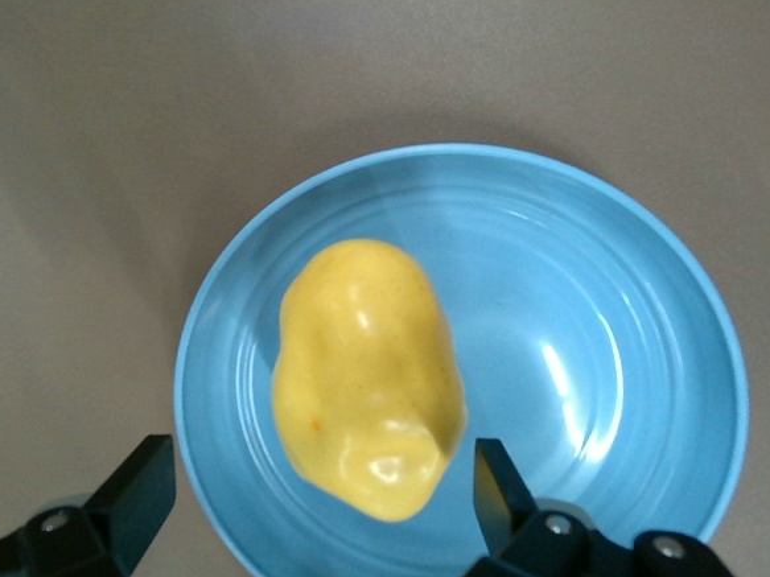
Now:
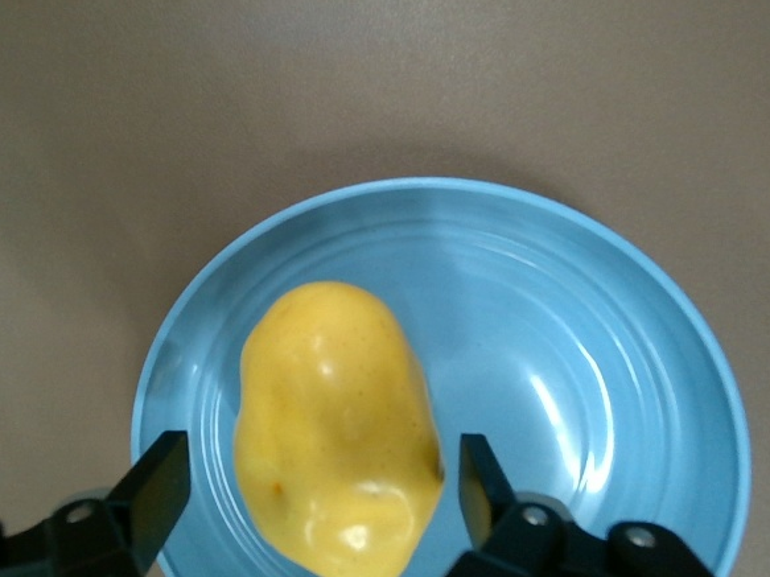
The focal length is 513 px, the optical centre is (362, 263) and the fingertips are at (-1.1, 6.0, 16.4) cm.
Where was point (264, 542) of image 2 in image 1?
[298, 476]
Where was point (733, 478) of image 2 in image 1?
[730, 435]
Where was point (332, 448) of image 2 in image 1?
[368, 387]
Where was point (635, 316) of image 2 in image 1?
[647, 279]
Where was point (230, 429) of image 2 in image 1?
[264, 378]
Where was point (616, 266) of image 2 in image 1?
[631, 231]
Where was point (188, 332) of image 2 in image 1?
[226, 289]
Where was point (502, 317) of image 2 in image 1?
[520, 279]
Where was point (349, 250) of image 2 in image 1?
[381, 211]
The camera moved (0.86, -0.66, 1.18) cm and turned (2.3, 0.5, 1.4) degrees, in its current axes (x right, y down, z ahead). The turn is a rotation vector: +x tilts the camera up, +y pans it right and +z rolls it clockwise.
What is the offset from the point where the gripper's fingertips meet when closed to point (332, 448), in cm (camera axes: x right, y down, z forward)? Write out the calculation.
Same point in image 1: (368, 387)
Lens distortion: small
Without the rotation = (368, 387) rotated by (-2.3, -0.5, -1.4) degrees = (367, 409)
Disparity in y = 409 - 448 = -39 px
Pixels from centre = 409 - 263 = 146 px
Depth = (focal length · move down - pixels from centre · move ahead) / disparity = (513 · (-0.66) - 146 · 1.18) / (-39) = (-338.58 - 172.28) / (-39) = -510.86 / (-39) = 13.1 cm
Right of the camera = (x - centre x) · depth / focal length = (332 - 362) · 13.1 / 513 = -0.8 cm
Down from the camera = (y - centre y) · depth / focal length = (448 - 263) · 13.1 / 513 = 4.7 cm
From the fingertips = (right, down, depth) - fingertips = (-0.8, 4.7, 13.1) - (-1.1, 6.0, 16.4) = (0.3, -1.3, -3.3) cm
If I closed now, would that point be between the fingertips? maybe
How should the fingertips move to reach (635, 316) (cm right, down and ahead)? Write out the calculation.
Same point in image 1: (647, 279)
Lens distortion: small
Without the rotation = (647, 279) rotated by (-2.3, -0.5, -1.4) degrees = (642, 293)
Disparity in y = 293 - 316 = -23 px
Pixels from centre = 293 - 263 = 30 px
Depth = (focal length · move down - pixels from centre · move ahead) / disparity = (513 · (-0.66) - 30 · 1.18) / (-23) = (-338.58 - 35.4) / (-23) = -373.98 / (-23) = 16.3 cm
Right of the camera = (x - centre x) · depth / focal length = (635 - 362) · 16.3 / 513 = 8.7 cm
Down from the camera = (y - centre y) · depth / focal length = (316 - 263) · 16.3 / 513 = 1.7 cm
From the fingertips = (right, down, depth) - fingertips = (8.7, 1.7, 16.3) - (-1.1, 6.0, 16.4) = (9.8, -4.3, -0.1) cm
If I closed now, would that point be between the fingertips? no
